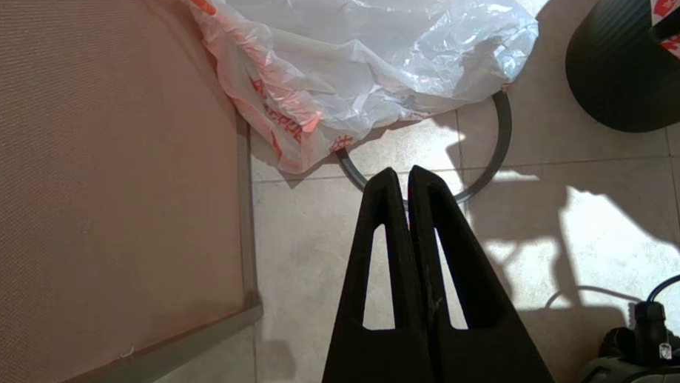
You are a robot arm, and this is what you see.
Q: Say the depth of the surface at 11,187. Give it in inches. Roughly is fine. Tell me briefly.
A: The surface at 11,187 is at a depth of 11 inches.
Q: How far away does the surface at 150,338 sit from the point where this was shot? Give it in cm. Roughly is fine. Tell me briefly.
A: The surface at 150,338 appears at a camera distance of 41 centimeters.
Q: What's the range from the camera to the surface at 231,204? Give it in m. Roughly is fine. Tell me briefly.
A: Looking through the camera, the surface at 231,204 is about 0.61 meters away.
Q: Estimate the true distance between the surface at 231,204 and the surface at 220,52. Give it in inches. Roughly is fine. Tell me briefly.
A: A string stretched from the surface at 231,204 to the surface at 220,52 would measure 7 inches.
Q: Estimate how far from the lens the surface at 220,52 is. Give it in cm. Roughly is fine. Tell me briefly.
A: The camera sees the surface at 220,52 at a depth of 51 centimeters.
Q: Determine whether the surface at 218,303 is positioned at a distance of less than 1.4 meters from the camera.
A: yes
